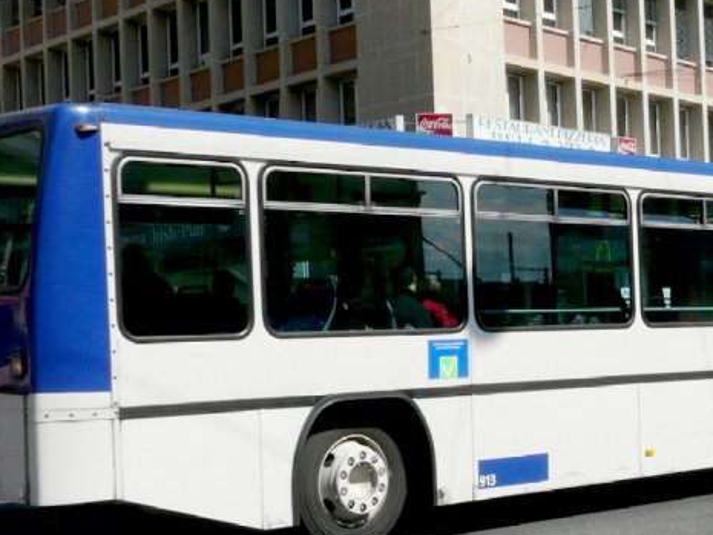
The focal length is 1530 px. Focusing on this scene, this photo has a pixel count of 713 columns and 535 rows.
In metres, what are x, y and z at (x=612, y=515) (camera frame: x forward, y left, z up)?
(11.37, -1.91, -1.86)

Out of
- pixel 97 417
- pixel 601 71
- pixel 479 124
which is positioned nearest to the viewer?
pixel 97 417

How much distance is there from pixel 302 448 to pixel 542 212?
8.89 feet

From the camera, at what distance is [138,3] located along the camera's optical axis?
1631 inches

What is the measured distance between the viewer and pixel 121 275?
333 inches

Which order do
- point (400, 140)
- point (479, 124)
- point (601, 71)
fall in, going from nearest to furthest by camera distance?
point (400, 140), point (479, 124), point (601, 71)

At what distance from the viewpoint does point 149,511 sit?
28.0 ft

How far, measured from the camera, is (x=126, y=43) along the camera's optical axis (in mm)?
41910

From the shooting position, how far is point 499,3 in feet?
111

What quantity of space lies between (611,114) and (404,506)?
1143 inches

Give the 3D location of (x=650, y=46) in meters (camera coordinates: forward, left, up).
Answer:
(39.97, -7.75, 5.81)

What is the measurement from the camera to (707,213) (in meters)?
12.2

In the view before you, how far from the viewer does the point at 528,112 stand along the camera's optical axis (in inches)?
1408

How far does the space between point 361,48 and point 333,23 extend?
1.58m

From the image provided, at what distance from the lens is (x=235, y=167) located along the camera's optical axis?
9.03 metres

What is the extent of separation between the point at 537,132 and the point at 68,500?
23173mm

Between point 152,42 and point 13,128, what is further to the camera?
point 152,42

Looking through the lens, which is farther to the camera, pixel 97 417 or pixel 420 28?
pixel 420 28

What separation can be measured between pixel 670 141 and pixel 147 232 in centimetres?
3346

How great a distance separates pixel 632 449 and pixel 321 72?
25.0 metres

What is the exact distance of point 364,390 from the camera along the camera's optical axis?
31.6 ft

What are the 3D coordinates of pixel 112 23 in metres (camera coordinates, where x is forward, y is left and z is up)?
(42.27, 6.70, 6.71)

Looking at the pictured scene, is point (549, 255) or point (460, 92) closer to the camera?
point (549, 255)
